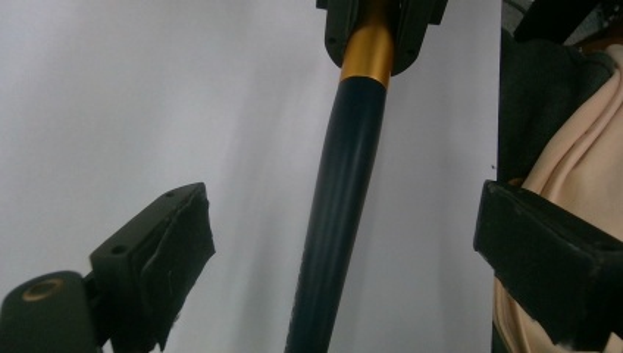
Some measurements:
point [526, 183] camera distance - 238 millimetres
the dark handle at [338, 214] distance from lens - 96 millimetres
camera depth of point [437, 269] - 161 millimetres
